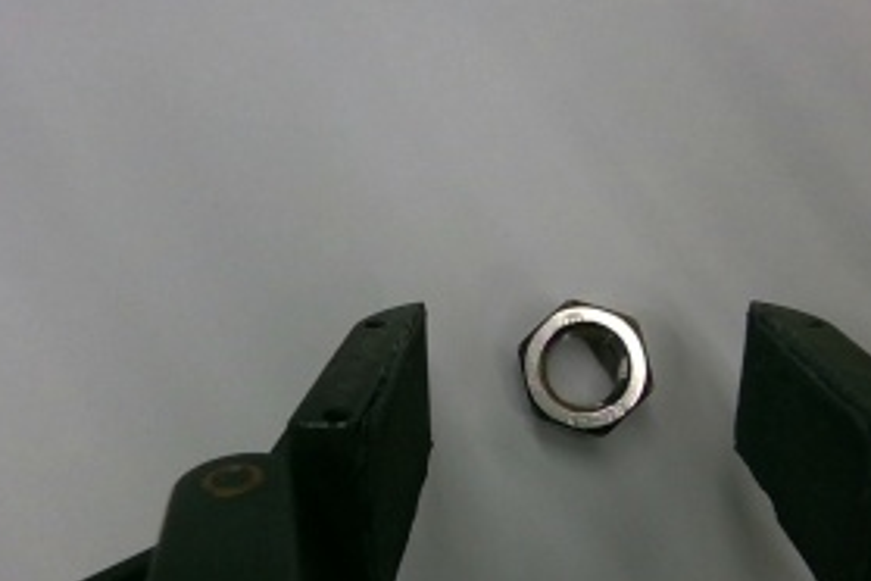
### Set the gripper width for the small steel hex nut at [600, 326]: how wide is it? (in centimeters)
2 cm

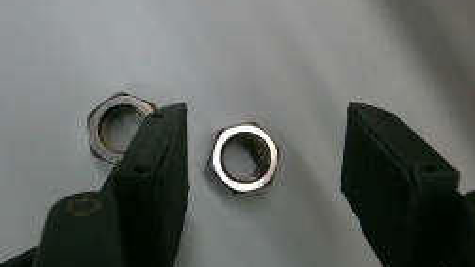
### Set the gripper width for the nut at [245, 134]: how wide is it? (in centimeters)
2 cm

